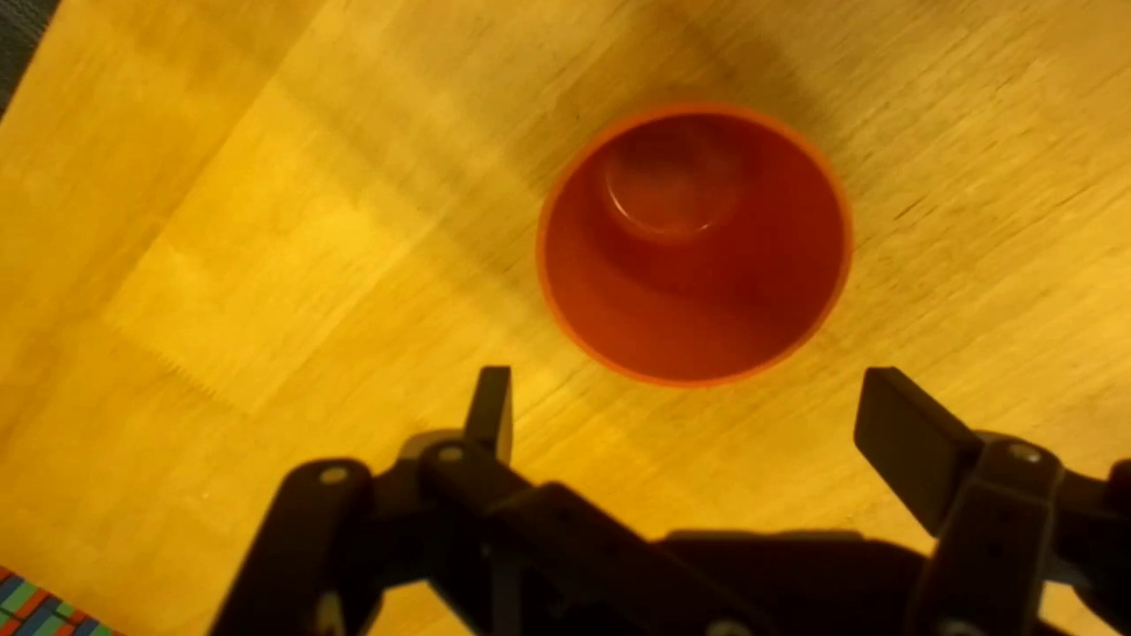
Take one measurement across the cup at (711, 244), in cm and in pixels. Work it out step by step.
Actual size ≈ 7.6 cm
Endpoints: (537, 244), (851, 244)
Apparent size = 851 − 537 = 314 px
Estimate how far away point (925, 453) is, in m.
0.13
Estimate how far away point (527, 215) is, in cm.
24.9
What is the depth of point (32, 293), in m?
0.29
